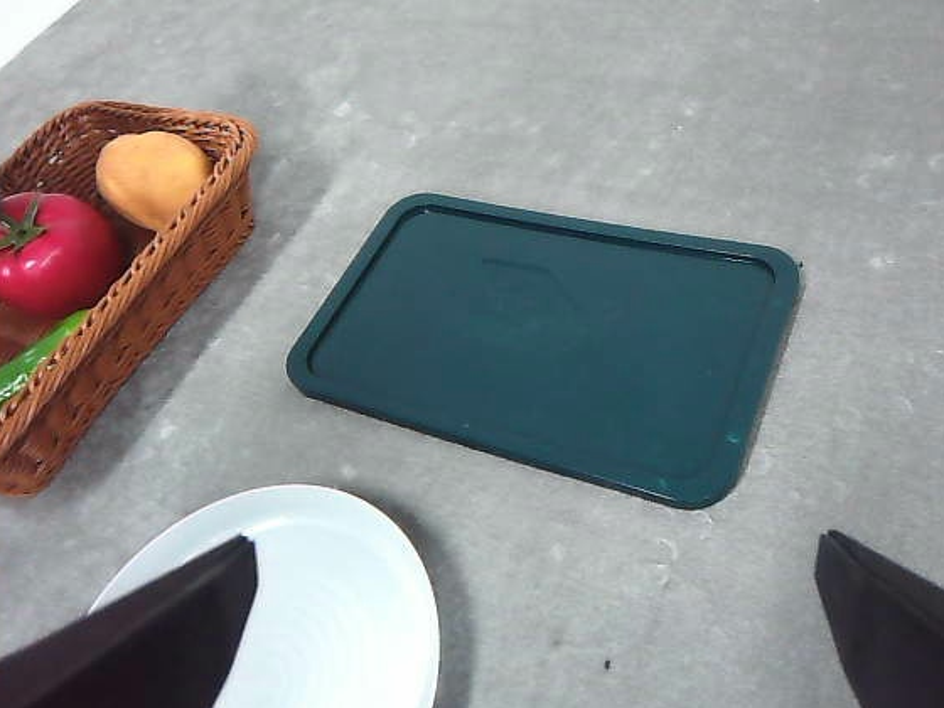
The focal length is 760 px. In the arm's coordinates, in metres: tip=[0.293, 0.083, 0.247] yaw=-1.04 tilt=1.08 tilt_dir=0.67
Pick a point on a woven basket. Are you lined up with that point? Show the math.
Woven basket: at (144, 319)
Spot straight below the gripper: below the picture
Error right in the picture ≈ -0.283 m
Error up in the picture ≈ 0.264 m
Picture right, in the arm's axes = (cos(yaw), sin(yaw)) = (cos(-1.04), sin(-1.04)) = (0.506, -0.862)
Picture up, in the arm's axes = (-sin(yaw), cos(yaw)) = (0.862, 0.506)
Move = error right × picture right + error up × picture up = -0.283 × (0.506, -0.862) + 0.264 × (0.862, 0.506) = (0.084, 0.378) m
Target = tip + move = (0.293, 0.083) + (0.084, 0.378) = (0.377, 0.461) m
Distance to move = √(0.084² + 0.378²) = 0.387 m
Lined up (within 0.02 m)? 0.387 ≥ 0.02, so no
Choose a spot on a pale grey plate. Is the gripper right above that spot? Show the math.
Pale grey plate: at (346, 649)
Spot straight below the gripper: below the picture
Error right in the picture ≈ -0.138 m
Error up in the picture ≈ 0.068 m
Picture right, in the arm's axes = (cos(yaw), sin(yaw)) = (cos(-1.04), sin(-1.04)) = (0.506, -0.862)
Picture up, in the arm's axes = (-sin(yaw), cos(yaw)) = (0.862, 0.506)
Move = error right × picture right + error up × picture up = -0.138 × (0.506, -0.862) + 0.068 × (0.862, 0.506) = (-0.011, 0.153) m
Target = tip + move = (0.293, 0.083) + (-0.011, 0.153) = (0.282, 0.236) m
Distance to move = √((-0.011)² + 0.153²) = 0.153 m
Lined up (within 0.02 m)? 0.153 ≥ 0.02, so no
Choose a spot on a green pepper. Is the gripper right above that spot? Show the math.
Green pepper: at (32, 366)
Spot straight below the gripper: below the picture
Error right in the picture ≈ -0.336 m
Error up in the picture ≈ 0.229 m
Picture right, in the arm's axes = (cos(yaw), sin(yaw)) = (cos(-1.04), sin(-1.04)) = (0.506, -0.862)
Picture up, in the arm's axes = (-sin(yaw), cos(yaw)) = (0.862, 0.506)
Move = error right × picture right + error up × picture up = -0.336 × (0.506, -0.862) + 0.229 × (0.862, 0.506) = (0.027, 0.406) m
Target = tip + move = (0.293, 0.083) + (0.027, 0.406) = (0.320, 0.489) m
Distance to move = √(0.027² + 0.406²) = 0.407 m
Lined up (within 0.02 m)? 0.407 ≥ 0.02, so no
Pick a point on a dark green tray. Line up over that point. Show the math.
Dark green tray: at (548, 346)
Spot straight below the gripper: below the picture
Error right in the picture ≈ -0.043 m
Error up in the picture ≈ 0.226 m
Picture right, in the arm's axes = (cos(yaw), sin(yaw)) = (cos(-1.04), sin(-1.04)) = (0.506, -0.862)
Picture up, in the arm's axes = (-sin(yaw), cos(yaw)) = (0.862, 0.506)
Move = error right × picture right + error up × picture up = -0.043 × (0.506, -0.862) + 0.226 × (0.862, 0.506) = (0.173, 0.151) m
Target = tip + move = (0.293, 0.083) + (0.173, 0.151) = (0.466, 0.234) m
Distance to move = √(0.173² + 0.151²) = 0.230 m
Already lined up (within 0.02 m)? 0.230 ≥ 0.02, so no
